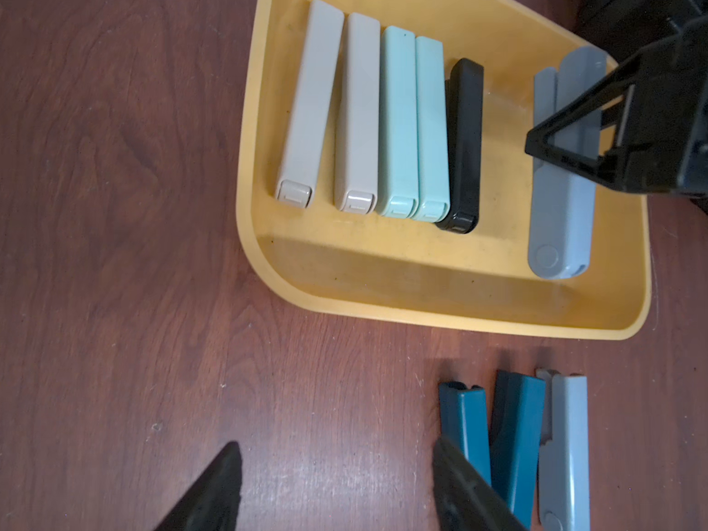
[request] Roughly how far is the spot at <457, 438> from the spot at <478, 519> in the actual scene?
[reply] 205 millimeters
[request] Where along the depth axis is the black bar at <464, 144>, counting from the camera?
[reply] 264 millimeters
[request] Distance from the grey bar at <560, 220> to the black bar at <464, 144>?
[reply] 95 millimeters
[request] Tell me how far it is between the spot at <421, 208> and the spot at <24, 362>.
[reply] 275 millimeters
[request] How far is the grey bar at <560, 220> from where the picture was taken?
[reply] 217 millimeters
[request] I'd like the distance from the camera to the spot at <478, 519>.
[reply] 64 millimeters
